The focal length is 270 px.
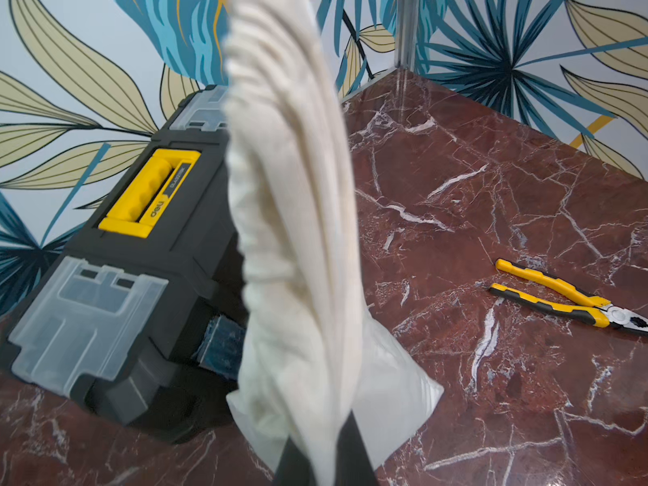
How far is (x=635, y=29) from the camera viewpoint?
38.8 centimetres

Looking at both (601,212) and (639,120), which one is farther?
(639,120)

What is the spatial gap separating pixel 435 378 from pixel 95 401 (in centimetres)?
33.9

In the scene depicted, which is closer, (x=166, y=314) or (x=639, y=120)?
(x=166, y=314)

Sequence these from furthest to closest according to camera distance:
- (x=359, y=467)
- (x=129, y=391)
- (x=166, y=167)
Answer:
(x=166, y=167) > (x=129, y=391) > (x=359, y=467)

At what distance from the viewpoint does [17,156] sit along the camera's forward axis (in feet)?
1.318

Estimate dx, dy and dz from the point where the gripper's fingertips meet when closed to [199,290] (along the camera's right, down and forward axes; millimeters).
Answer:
(-113, -9, 153)

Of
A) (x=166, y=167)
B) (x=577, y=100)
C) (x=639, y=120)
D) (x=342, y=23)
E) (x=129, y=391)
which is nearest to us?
(x=129, y=391)

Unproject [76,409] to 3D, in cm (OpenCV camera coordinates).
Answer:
(-35.2, 22.1, 38.4)

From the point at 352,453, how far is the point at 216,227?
250 millimetres

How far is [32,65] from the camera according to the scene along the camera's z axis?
14.18 inches

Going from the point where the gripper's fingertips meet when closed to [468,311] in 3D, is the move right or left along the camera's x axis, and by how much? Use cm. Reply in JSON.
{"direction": "right", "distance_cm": 19.5}

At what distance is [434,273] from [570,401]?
0.192m

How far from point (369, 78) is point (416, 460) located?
2.465 ft

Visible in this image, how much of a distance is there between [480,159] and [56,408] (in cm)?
77.0

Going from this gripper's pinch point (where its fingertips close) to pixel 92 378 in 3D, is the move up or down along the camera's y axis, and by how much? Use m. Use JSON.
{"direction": "down", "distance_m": 0.048}

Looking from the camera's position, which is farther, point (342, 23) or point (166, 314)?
point (342, 23)

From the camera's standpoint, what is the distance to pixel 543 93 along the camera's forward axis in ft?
1.709

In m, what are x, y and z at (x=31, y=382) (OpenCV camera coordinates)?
(-0.245, 0.110, 0.227)

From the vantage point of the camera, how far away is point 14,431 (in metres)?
0.381

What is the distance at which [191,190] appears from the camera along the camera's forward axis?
1.000ft

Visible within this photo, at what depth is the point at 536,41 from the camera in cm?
48.5

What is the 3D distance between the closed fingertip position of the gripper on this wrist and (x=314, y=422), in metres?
0.032

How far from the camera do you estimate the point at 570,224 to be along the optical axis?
1.338ft

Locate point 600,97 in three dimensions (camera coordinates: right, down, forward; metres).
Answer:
(0.465, -0.229, 0.458)

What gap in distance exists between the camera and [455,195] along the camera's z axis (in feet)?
1.531

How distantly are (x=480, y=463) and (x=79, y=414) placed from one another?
0.517 meters
